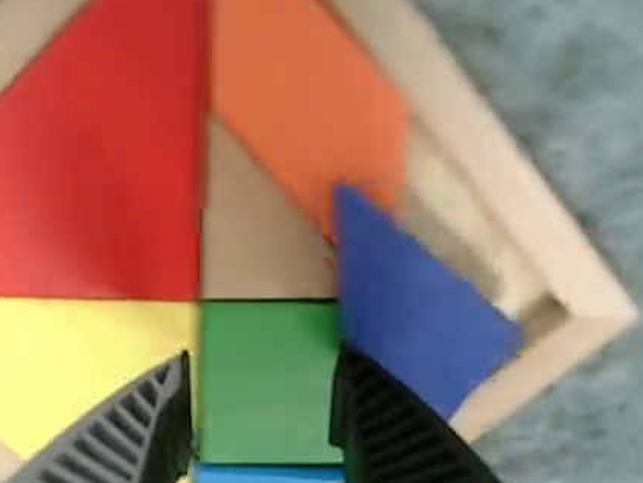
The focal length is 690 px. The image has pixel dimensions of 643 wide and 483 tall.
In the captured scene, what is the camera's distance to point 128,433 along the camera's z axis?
97 millimetres

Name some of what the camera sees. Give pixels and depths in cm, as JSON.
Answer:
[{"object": "square wooden tray", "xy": [578, 316], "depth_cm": 12.4}]

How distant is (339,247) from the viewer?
11.2 centimetres

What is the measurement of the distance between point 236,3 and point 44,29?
0.03 metres

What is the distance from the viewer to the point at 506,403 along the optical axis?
129 mm

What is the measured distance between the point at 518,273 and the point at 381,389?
3.2 centimetres

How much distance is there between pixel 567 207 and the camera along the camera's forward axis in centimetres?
11.5

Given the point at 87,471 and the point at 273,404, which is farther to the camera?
the point at 273,404

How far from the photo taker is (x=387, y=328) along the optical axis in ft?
0.39

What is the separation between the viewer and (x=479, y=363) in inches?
4.84

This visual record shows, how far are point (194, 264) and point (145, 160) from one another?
1.9 centimetres

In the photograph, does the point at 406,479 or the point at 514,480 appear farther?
the point at 514,480

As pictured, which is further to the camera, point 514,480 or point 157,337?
point 514,480

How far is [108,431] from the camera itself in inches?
3.74

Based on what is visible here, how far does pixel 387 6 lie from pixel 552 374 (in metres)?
0.07

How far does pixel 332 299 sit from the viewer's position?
0.12 meters

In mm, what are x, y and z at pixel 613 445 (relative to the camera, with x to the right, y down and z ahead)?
(55, 39, 137)

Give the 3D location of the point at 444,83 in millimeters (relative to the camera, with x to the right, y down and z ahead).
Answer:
(17, -23, 104)
